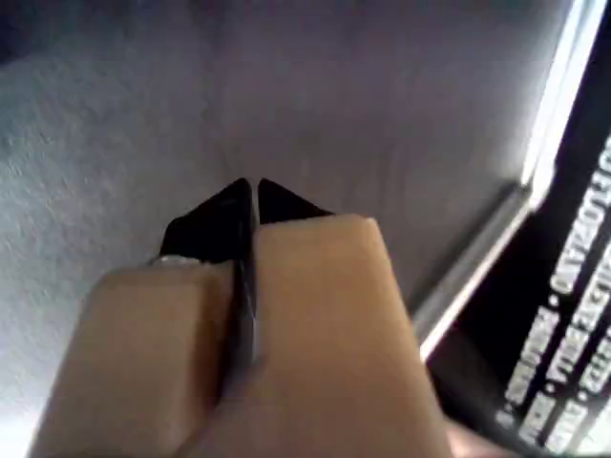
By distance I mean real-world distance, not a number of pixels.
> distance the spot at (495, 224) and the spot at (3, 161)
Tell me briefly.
Looks like 436 mm.
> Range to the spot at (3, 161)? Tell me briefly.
The spot at (3, 161) sits about 185 mm away.
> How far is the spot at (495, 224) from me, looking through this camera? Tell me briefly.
I'd say 498 mm.
